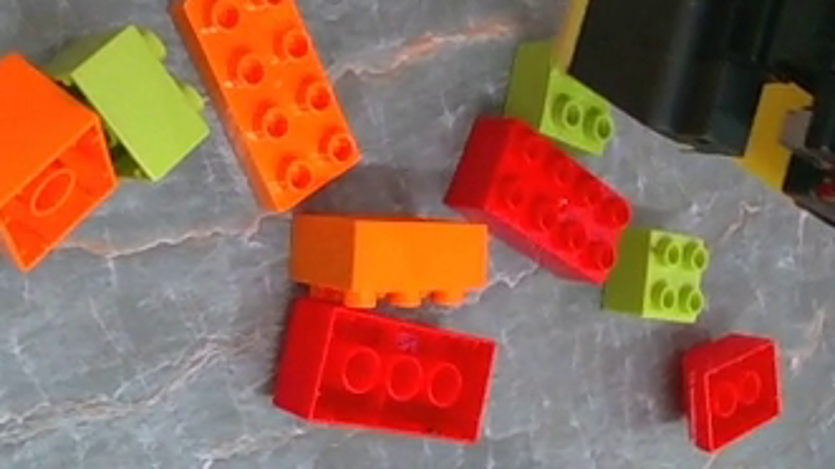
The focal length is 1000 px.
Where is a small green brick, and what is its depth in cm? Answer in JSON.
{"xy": [654, 283], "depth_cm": 35.5}
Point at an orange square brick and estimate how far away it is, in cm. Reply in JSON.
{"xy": [13, 144], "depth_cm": 21.4}
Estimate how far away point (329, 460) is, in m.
0.295
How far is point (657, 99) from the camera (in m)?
0.247
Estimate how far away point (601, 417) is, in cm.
36.7
